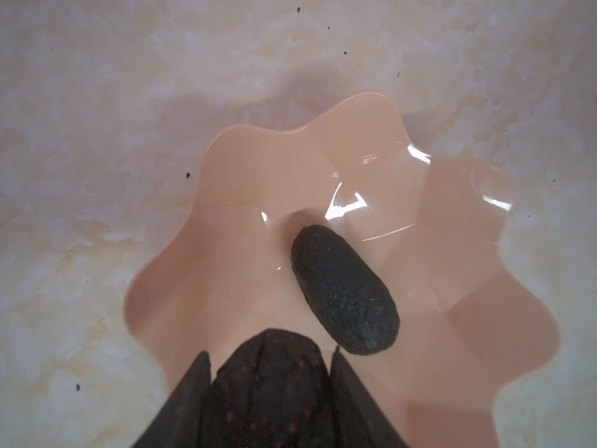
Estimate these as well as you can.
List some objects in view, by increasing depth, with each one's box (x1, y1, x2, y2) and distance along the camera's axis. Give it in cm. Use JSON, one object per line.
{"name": "dark oval stone", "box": [291, 225, 400, 355], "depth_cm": 15.8}
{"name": "pink scalloped bowl", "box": [125, 93, 559, 448], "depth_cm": 18.8}

